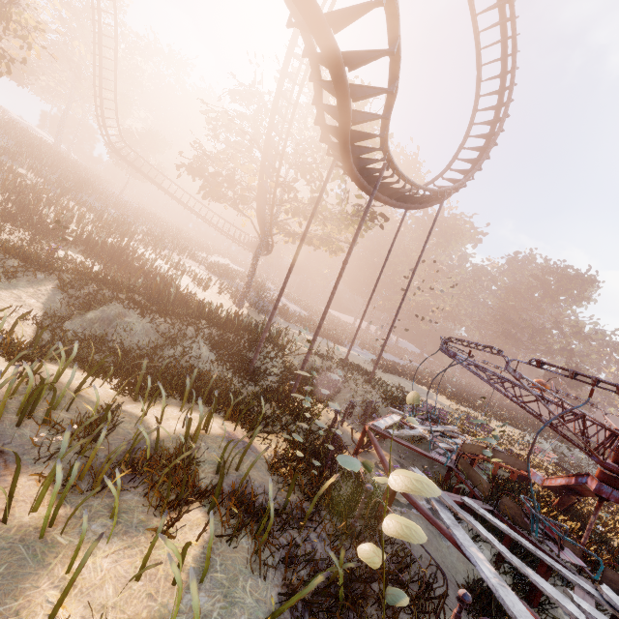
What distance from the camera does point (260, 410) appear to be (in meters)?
9.04

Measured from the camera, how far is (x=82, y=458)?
5.01m

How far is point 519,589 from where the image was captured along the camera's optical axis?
6.04 m

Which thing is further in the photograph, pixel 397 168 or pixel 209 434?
pixel 397 168

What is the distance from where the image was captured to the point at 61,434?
4.95 meters

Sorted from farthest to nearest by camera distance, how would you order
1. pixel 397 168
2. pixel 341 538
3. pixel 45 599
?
pixel 397 168, pixel 341 538, pixel 45 599

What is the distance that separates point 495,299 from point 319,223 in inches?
2736

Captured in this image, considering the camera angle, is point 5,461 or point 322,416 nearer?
point 5,461

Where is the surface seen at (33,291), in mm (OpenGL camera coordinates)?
(-9166, 594, -10273)

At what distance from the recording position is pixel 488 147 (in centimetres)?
1848

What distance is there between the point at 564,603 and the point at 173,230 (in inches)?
1947

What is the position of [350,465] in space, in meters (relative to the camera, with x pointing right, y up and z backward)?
(0.51, -1.94, -3.84)

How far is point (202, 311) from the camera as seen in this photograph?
14703 millimetres

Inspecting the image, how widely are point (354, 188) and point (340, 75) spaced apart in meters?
71.4

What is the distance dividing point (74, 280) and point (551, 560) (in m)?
15.2

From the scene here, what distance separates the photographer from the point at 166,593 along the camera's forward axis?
3.55 m

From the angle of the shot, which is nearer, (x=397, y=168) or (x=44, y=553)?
(x=44, y=553)

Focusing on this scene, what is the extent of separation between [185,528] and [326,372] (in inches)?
514

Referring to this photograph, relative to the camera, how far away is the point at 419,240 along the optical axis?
66312mm

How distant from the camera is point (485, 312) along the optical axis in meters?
77.2

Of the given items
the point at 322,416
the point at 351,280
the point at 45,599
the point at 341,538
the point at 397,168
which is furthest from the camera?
the point at 351,280

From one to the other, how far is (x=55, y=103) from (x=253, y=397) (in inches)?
4164

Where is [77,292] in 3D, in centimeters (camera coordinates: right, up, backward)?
(-835, 61, -1116)
